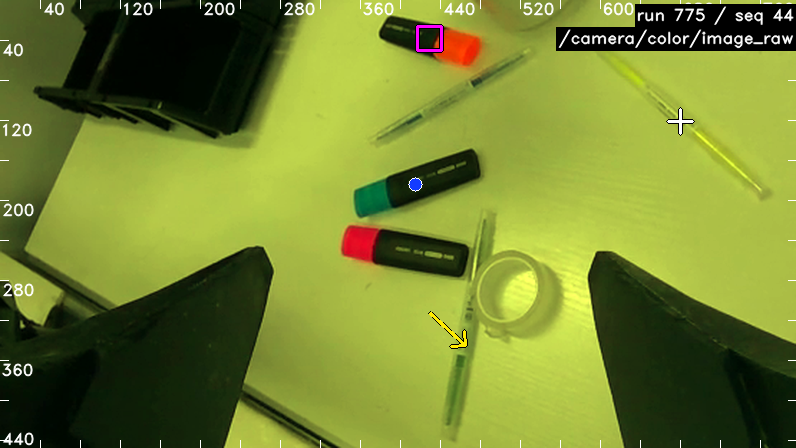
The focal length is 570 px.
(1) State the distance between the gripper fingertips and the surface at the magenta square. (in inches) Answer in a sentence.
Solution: The gap from the gripper tips to the surface at the magenta square is around 13.5 inches.
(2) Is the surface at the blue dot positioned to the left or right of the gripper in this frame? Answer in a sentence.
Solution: The surface at the blue dot lies to the gripper's left.
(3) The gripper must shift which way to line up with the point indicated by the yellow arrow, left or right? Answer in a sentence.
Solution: The point indicated by the yellow arrow lies to the gripper's right.
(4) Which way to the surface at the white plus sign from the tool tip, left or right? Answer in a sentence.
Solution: Aligning the TCP with the surface at the white plus sign requires a shift to the right.
